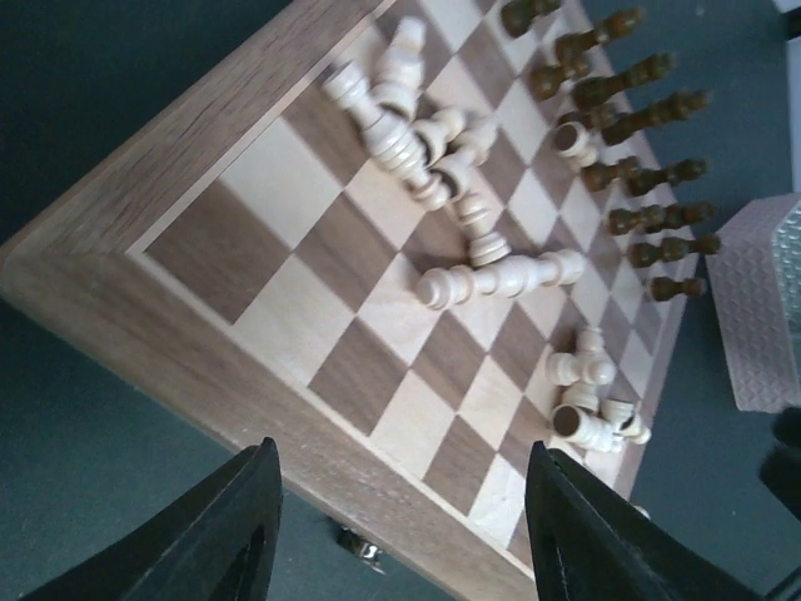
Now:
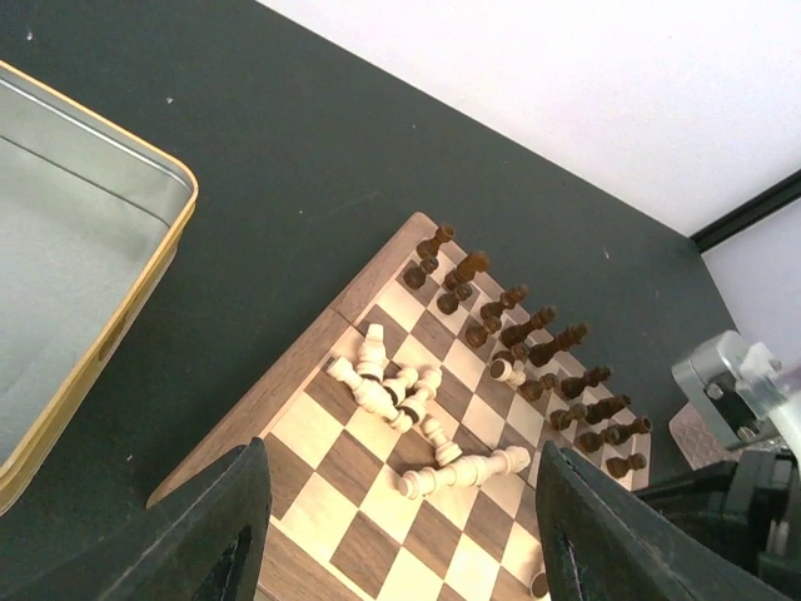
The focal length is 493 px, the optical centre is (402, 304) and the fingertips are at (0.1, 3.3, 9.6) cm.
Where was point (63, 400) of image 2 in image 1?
out of view
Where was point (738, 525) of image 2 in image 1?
out of view
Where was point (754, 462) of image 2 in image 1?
out of view
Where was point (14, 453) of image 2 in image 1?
out of view
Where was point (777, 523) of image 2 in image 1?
out of view
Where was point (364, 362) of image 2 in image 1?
[388, 83]
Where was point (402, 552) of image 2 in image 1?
[409, 377]
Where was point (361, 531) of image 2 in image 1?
[355, 346]
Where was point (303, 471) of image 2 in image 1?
[274, 251]
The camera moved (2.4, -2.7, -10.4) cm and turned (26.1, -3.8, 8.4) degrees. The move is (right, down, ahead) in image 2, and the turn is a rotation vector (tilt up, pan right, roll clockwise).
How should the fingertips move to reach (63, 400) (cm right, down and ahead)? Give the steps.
In image 1: out of view, so can't triangulate
Estimated depth ≈ 18.6 cm
Right of the camera ≈ -13.0 cm
Down from the camera ≈ 3.7 cm
From the fingertips = (right, down, depth) − fingertips = (-13.0, 3.7, 18.6) − (0.1, 3.3, 9.6) = (-13.1, 0.4, 9.0) cm
Between the fingers? no
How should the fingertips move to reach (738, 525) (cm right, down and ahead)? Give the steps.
In image 1: out of view, so can't triangulate
Estimated depth ≈ 19.2 cm
Right of the camera ≈ 13.3 cm
Down from the camera ≈ 8.7 cm
From the fingertips = (right, down, depth) − fingertips = (13.3, 8.7, 19.2) − (0.1, 3.3, 9.6) = (13.2, 5.4, 9.6) cm
Between the fingers? no
